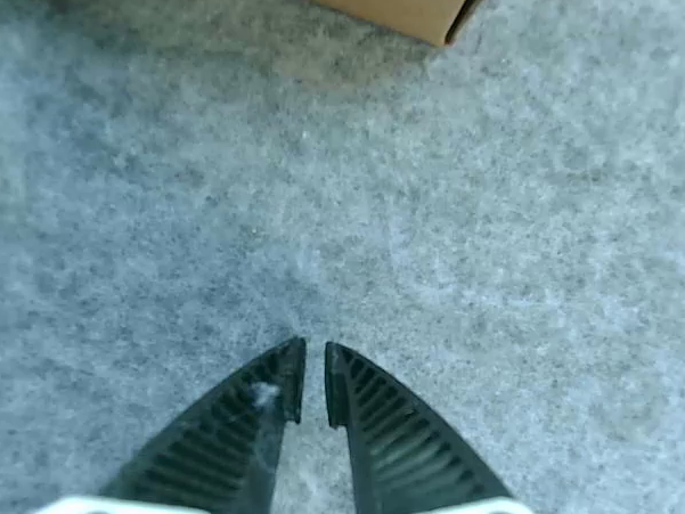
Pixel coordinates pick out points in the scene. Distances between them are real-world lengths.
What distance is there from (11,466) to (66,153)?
77mm

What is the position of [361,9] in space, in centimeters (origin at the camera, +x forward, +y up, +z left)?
(14.1, 6.7, -0.5)

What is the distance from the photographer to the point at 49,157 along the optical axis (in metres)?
0.132

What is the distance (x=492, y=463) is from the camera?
135mm

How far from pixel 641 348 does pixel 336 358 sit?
0.288ft

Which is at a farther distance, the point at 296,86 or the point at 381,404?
the point at 296,86

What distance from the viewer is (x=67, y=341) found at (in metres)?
0.128

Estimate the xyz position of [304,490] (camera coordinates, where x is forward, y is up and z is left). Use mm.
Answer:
(129, -58, 9)

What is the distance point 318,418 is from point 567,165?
97 mm

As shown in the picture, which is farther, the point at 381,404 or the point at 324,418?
the point at 324,418

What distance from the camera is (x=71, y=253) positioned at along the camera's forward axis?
0.130m

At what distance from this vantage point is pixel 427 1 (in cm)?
13.0

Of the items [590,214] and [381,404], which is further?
[590,214]

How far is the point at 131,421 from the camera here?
0.416 feet

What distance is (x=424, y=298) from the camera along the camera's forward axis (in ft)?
0.450

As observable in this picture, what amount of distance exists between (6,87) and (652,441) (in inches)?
7.68

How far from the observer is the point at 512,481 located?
13.5cm

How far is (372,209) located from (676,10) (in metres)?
0.111

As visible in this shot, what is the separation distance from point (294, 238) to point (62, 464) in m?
0.077

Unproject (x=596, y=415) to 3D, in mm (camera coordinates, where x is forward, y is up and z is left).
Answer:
(139, -43, -69)

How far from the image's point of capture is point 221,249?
0.133 m
